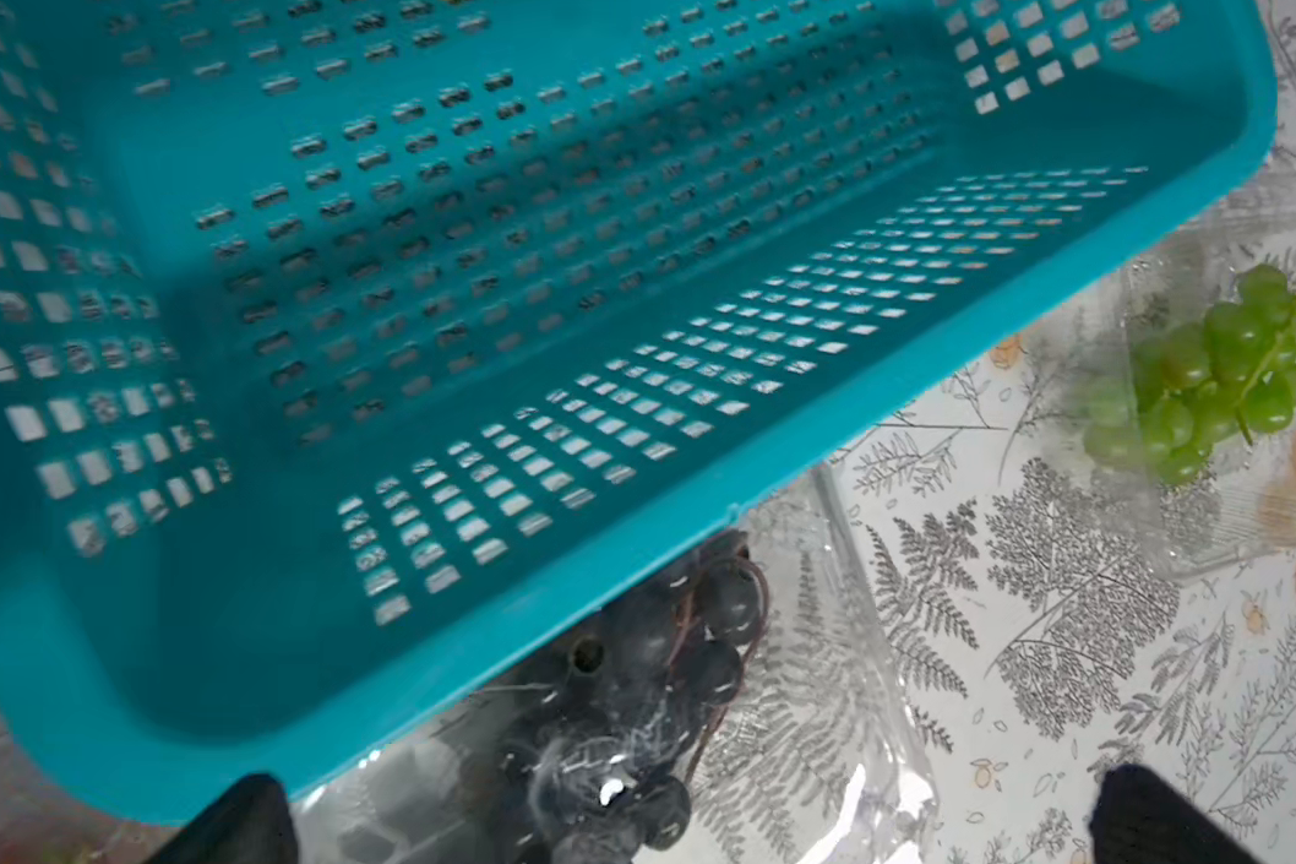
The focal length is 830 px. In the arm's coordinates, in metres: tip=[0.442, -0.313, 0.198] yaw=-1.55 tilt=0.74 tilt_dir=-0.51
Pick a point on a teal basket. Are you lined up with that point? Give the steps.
Teal basket: at (298, 308)
Spot straight below the gripper: (446, 599)
Error right in the picture ≈ -0.045 m
Error up in the picture ≈ 0.080 m
Picture right, in the arm's axes = (cos(yaw), sin(yaw)) = (cos(-1.55), sin(-1.55)) = (0.021, -1.000)
Picture up, in the arm's axes = (-sin(yaw), cos(yaw)) = (1.000, 0.021)
Move = error right × picture right + error up × picture up = -0.045 × (0.021, -1.000) + 0.080 × (1.000, 0.021) = (0.079, 0.047) m
New position = tip + move = (0.442, -0.313) + (0.079, 0.047) = (0.521, -0.266) m
Distance to move = √(0.079² + 0.047²) = 0.092 m
Lined up (within 0.02 m)? 0.092 ≥ 0.02, so no
